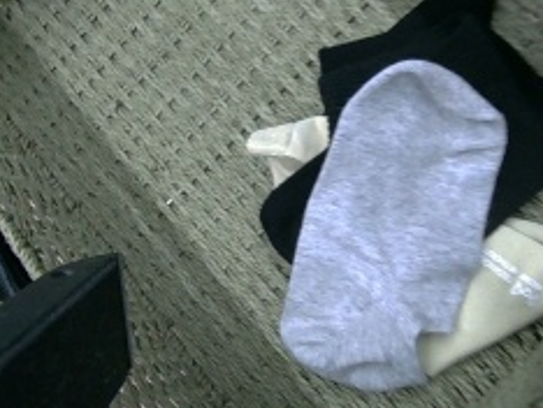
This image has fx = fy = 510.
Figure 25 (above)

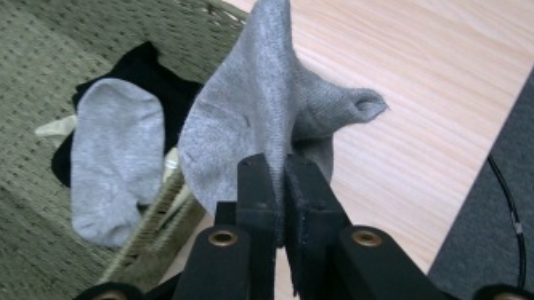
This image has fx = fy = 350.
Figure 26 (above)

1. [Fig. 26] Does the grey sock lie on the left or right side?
Left
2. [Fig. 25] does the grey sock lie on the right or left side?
Right
